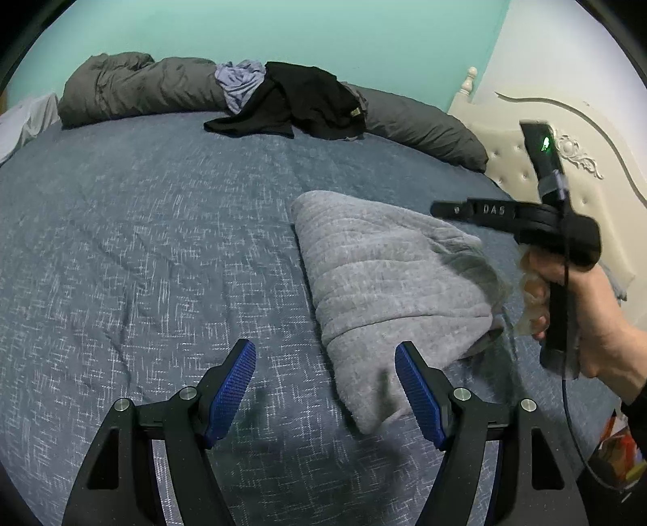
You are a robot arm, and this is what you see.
what's the real distance the fuzzy grey sweater @ (387,283) to the black garment @ (299,105)
(Unit: meters) Return JSON.
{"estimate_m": 0.681}
I'd like the distance from the camera to the bed @ (141,242). (Unit: meters) Return JSON.
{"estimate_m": 0.214}
How far into the scene is the black garment @ (299,105), counting from the camera? (Unit: meters) Return JSON.
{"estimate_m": 0.615}
